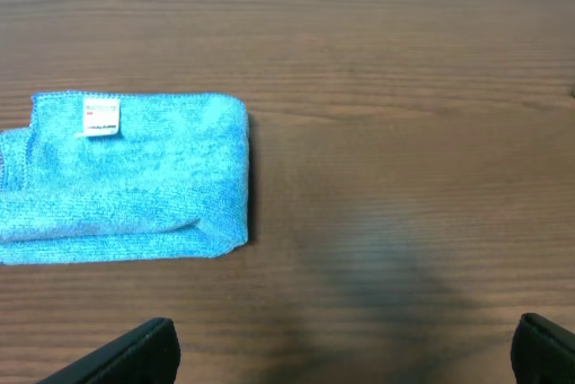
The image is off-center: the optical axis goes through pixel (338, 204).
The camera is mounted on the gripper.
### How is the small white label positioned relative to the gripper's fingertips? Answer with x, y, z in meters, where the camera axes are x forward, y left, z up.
(0.152, 0.160, 0.098)

